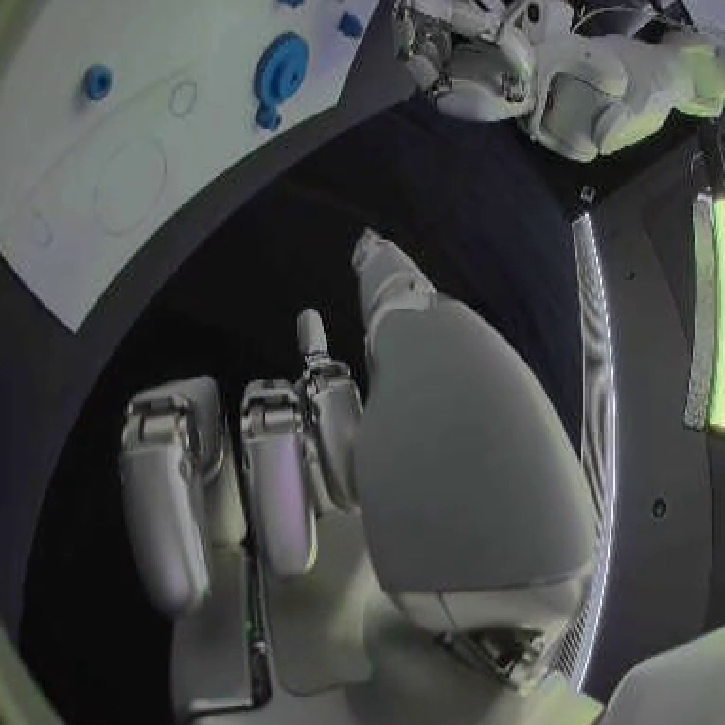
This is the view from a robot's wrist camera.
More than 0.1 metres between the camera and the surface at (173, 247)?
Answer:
yes
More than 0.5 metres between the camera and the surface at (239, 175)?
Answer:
no
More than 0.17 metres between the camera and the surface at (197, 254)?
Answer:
yes
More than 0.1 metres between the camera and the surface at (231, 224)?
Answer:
yes
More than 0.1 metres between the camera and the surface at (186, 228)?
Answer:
yes
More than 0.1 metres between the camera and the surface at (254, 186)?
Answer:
yes
